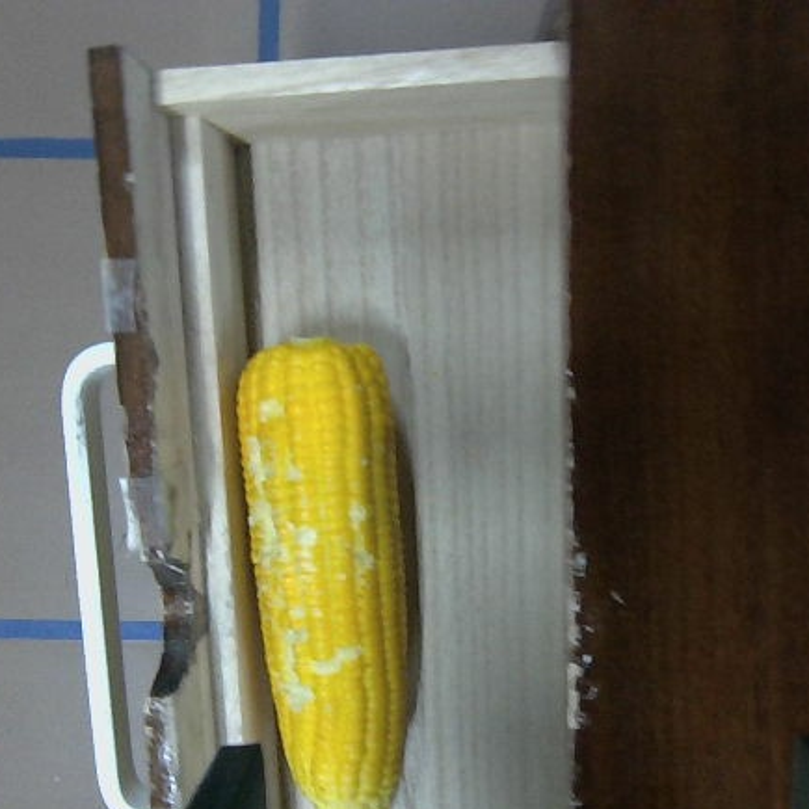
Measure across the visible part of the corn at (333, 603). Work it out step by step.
Actual size: about 4.6 cm
Opposite edges: (260, 610), (401, 597)
Apparent size = sqrt((401 - 260)^2 + (610 - 597)^2) = 142 px
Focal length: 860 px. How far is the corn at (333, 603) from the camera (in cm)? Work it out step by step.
Distance = focal length * actual size / apparent size = 860 * 4.6 / 142 = 27.9 cm
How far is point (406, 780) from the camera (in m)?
0.33
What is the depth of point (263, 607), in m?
0.28
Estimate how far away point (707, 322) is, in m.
0.22
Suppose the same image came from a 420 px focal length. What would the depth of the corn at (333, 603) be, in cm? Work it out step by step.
Distance = focal length * actual size / apparent size = 420 * 4.6 / 142 = 13.6 cm
